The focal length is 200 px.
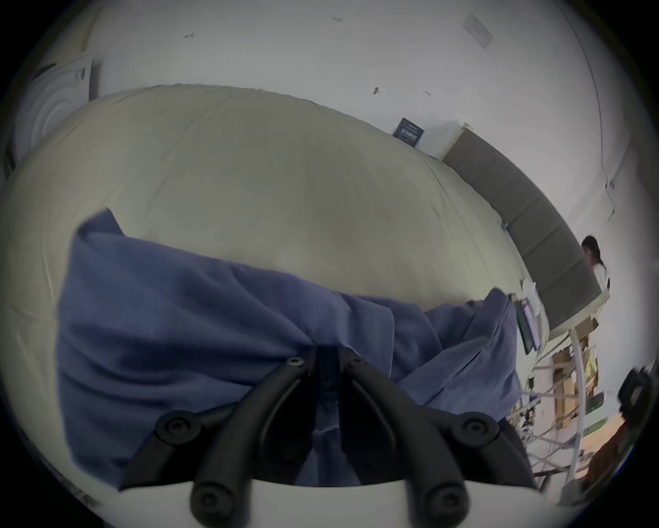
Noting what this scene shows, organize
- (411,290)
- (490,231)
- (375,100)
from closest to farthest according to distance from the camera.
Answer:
(411,290)
(490,231)
(375,100)

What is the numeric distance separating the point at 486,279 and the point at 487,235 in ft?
0.94

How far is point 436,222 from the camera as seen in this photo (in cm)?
32.6

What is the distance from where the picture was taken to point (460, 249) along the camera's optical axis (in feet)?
1.05

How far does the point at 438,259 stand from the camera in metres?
0.26

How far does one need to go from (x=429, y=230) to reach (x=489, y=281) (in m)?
0.20

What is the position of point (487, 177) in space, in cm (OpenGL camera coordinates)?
(81.4, 45.2, -72.8)

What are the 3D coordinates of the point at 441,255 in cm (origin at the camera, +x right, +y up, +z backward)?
(17.2, 1.4, -26.9)

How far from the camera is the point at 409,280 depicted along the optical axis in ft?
0.67

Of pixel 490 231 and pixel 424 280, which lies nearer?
pixel 424 280

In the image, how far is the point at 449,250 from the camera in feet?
0.96

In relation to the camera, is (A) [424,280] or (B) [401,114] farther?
(B) [401,114]

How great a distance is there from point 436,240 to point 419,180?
0.729 feet

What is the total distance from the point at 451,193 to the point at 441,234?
34.4cm

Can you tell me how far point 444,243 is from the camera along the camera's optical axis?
0.974 ft

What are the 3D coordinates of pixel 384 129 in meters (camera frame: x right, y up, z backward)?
(0.305, 0.756, -0.894)

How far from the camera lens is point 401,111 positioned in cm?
80.0

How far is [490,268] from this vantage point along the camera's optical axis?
364 millimetres

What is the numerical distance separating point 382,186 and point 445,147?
1.16 m

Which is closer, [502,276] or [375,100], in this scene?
[502,276]

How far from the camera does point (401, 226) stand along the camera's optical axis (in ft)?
0.84

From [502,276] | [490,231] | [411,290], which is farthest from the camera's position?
[490,231]

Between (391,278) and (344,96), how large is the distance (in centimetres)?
99.2
